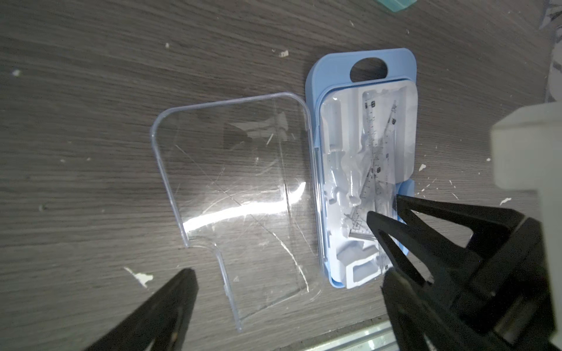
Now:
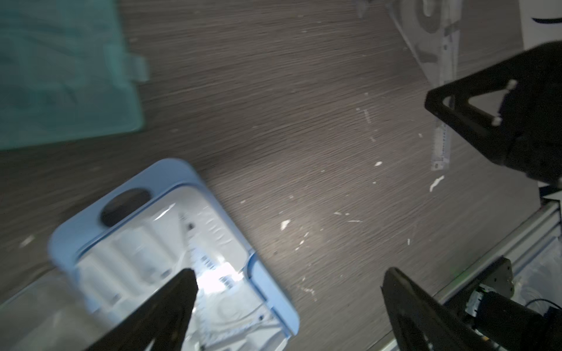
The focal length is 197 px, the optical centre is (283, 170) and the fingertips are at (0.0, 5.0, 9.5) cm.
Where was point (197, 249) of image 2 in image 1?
[387, 145]
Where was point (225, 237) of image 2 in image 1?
[404, 150]
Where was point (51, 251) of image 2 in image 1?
[311, 76]
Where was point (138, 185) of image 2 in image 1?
[383, 59]
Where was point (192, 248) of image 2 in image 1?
[385, 141]
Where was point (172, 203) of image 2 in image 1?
[396, 91]
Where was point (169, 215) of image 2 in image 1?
[388, 100]
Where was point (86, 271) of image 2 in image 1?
[323, 108]
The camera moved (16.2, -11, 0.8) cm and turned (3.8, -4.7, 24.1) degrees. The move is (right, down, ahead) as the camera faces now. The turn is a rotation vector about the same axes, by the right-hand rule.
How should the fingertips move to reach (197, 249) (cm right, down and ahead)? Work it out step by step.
Same point in image 1: (387, 145)
Lens distortion: small
Without the rotation = (387, 145) rotated by (-3.8, 4.7, -24.1) degrees = (389, 112)
Parallax in x = 389 - 197 = 192 px
Pixels from centre = 389 - 283 = 106 px
Depth = (focal length × move right - pixels from centre × move ahead) / parallax = (197 × 16.2 - 106 × 0.8) / 192 = (3191.4 - 84.8) / 192 = 3106.6 / 192 = 16.2 cm
Right of the camera ≈ -7.1 cm
Down from the camera ≈ 6.1 cm
Offset = (right, down, depth) - fingertips = (-7.1, 6.1, 16.2) - (0.0, 5.0, 9.5) = (-7.1, 1.1, 6.7) cm
Would the fingertips close on that exact spot? no
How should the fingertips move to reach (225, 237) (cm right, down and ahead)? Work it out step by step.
Same point in image 1: (404, 150)
Lens distortion: small
Without the rotation = (404, 150) rotated by (-3.8, 4.7, -24.1) degrees = (408, 109)
Parallax in x = 408 - 225 = 183 px
Pixels from centre = 408 - 283 = 125 px
Depth = (focal length × move right - pixels from centre × move ahead) / parallax = (197 × 16.2 - 125 × 0.8) / 183 = (3191.4 - 100) / 183 = 3091.4 / 183 = 16.9 cm
Right of the camera ≈ -5.0 cm
Down from the camera ≈ 5.4 cm
Offset = (right, down, depth) - fingertips = (-5.0, 5.4, 16.9) - (0.0, 5.0, 9.5) = (-5.0, 0.4, 7.4) cm
Would the fingertips close on that exact spot? no
